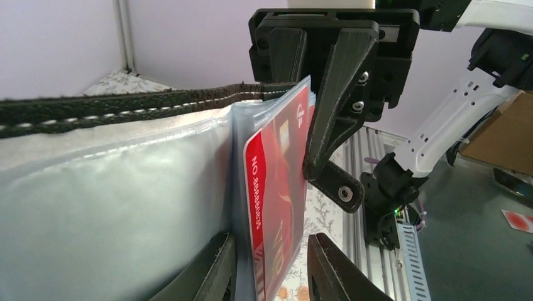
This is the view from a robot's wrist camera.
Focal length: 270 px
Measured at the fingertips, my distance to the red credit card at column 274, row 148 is 3.5 cm.
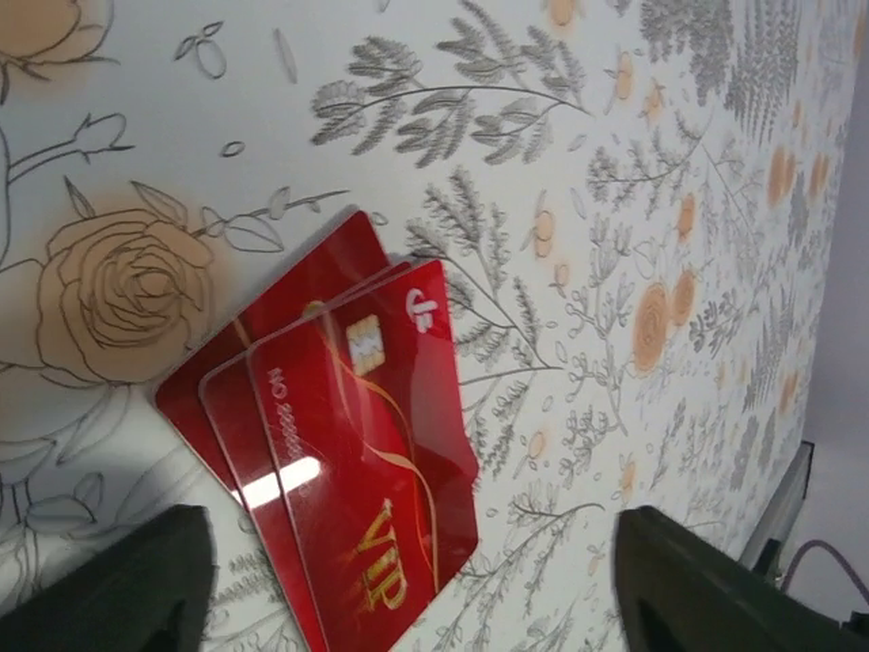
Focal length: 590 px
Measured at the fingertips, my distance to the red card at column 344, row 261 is 5.3 cm.
